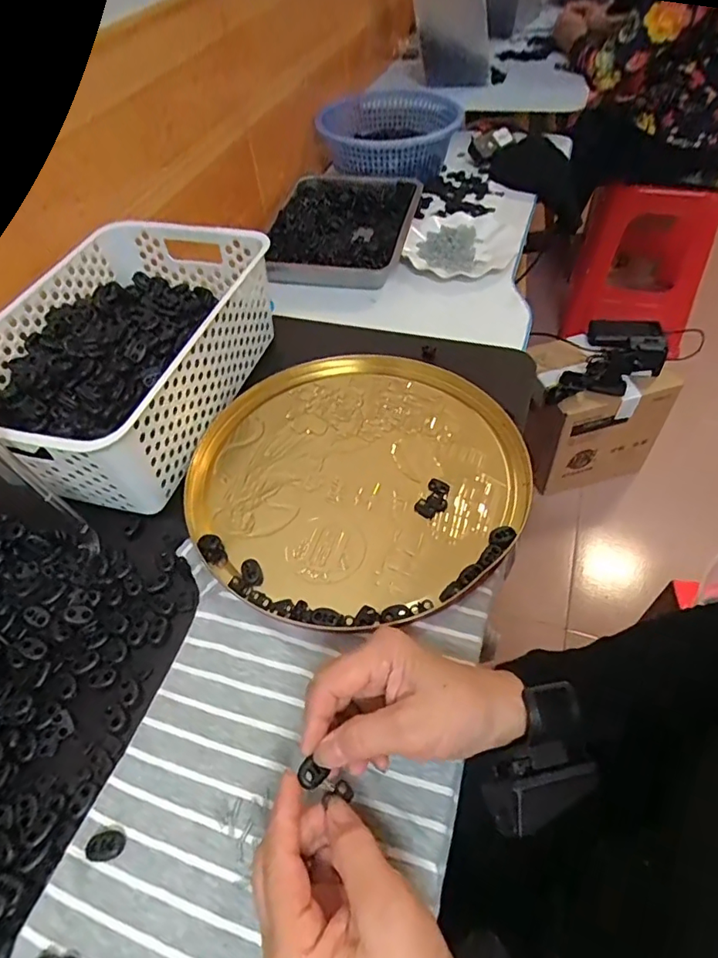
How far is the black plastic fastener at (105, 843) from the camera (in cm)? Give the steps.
Endpoints: (86, 845), (125, 845)
Real size ≈ 2.4 cm
Apparent size = 125 − 86 = 39 px
Focal length ≈ 540 px
Distance = focal length × real size ÷ apparent size = 540 × 2.4 ÷ 39 = 33.2 cm
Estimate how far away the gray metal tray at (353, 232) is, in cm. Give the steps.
Endpoints: (268, 229), (409, 229)
Real size ≈ 24.2 cm
Apparent size = 409 − 268 = 141 px
Distance = focal length × real size ÷ apparent size = 540 × 24.2 ÷ 141 = 92.7 cm
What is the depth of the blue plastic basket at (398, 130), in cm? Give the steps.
Endpoints: (317, 114), (458, 130)
Real size ≈ 27.0 cm
Apparent size = √((458 − 317)² + (130 − 114)²) = 142 px
Distance = focal length × real size ÷ apparent size = 540 × 27.0 ÷ 142 = 102.7 cm
